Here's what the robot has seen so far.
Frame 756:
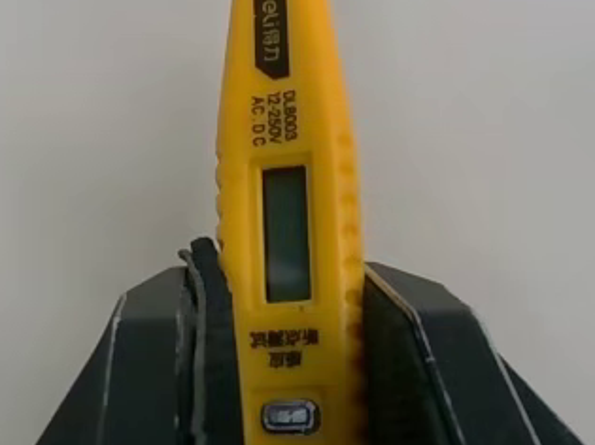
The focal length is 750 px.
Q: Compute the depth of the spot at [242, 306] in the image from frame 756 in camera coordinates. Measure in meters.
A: 0.086
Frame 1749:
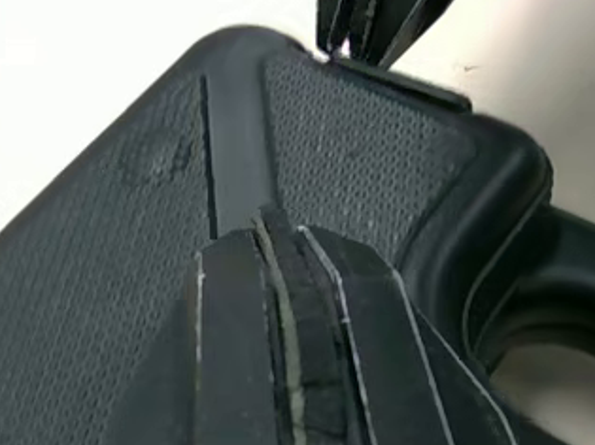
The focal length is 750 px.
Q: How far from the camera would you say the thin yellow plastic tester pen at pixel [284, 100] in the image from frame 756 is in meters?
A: 0.090
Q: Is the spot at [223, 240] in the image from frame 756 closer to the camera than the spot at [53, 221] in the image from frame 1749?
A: Yes
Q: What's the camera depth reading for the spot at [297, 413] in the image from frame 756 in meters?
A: 0.083
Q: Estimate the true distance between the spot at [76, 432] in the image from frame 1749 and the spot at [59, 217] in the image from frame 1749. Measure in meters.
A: 0.042
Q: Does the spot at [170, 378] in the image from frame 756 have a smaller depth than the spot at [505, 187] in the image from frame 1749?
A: Yes
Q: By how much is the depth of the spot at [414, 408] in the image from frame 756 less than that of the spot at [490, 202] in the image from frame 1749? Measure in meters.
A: 0.045
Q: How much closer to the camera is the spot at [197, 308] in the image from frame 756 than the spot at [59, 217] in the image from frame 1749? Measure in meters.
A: 0.043
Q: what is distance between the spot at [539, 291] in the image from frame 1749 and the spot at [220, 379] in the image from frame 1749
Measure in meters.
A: 0.078
